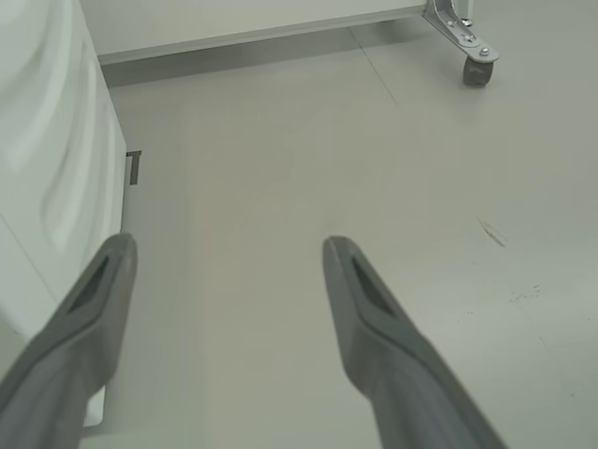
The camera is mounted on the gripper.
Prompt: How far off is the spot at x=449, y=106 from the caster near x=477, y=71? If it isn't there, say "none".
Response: 8.0 centimetres

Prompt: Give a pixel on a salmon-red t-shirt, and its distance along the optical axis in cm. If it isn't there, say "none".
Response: none

